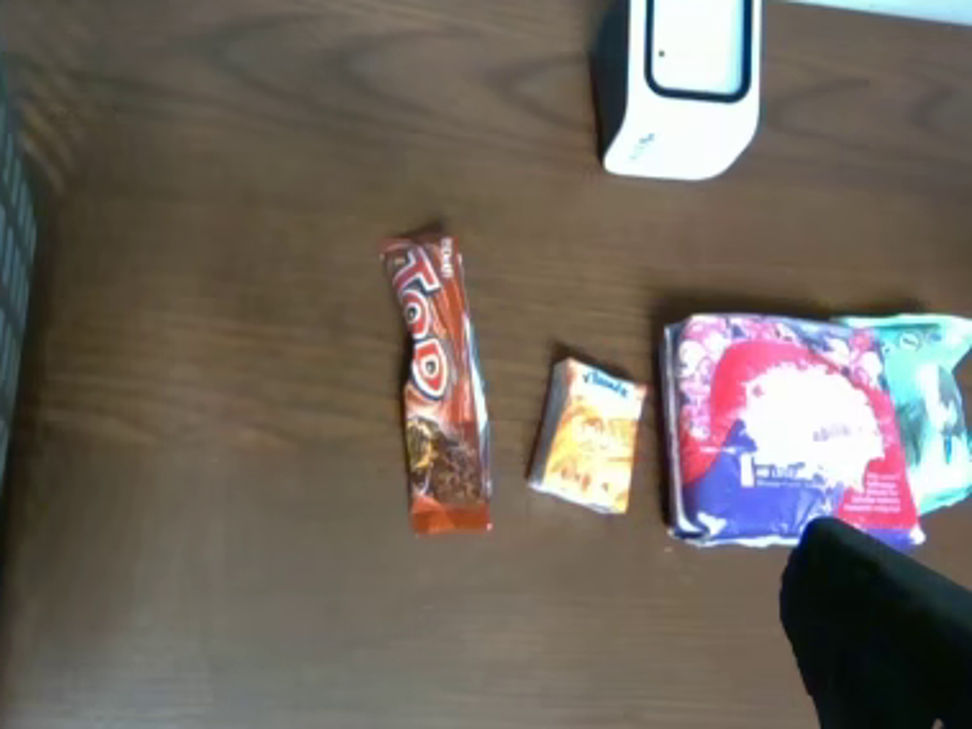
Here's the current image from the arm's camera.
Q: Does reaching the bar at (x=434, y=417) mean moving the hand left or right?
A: To bring the tool in line with the bar at (x=434, y=417), nudge it right.
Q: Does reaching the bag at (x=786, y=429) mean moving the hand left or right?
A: To bring the tool in line with the bag at (x=786, y=429), nudge it right.
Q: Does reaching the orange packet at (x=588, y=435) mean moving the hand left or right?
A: To bring the tool in line with the orange packet at (x=588, y=435), nudge it right.
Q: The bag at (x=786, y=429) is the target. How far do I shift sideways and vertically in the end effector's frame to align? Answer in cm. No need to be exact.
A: To center the bag at (x=786, y=429) on the tool axis, the gripper moves 22cm to the right and 20cm down.
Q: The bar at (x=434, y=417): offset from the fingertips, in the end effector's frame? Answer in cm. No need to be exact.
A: The fingertips will meet the bar at (x=434, y=417) after a gripper-frame move of 3cm to the right, 20cm down and 30cm forward.
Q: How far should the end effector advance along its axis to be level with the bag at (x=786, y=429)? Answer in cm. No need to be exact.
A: The bag at (x=786, y=429) lies ahead of the gripper tips, along the gripper axis, by 29cm.
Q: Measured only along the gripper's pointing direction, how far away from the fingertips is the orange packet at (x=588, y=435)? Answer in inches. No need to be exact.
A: To be level with the orange packet at (x=588, y=435), the gripper must still advance 12in.
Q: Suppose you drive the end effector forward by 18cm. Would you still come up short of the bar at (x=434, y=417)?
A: Yes.
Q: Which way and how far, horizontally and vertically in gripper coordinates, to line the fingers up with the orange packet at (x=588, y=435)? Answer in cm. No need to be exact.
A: To center the orange packet at (x=588, y=435) on the tool axis, the gripper moves 11cm to the right and 21cm down.
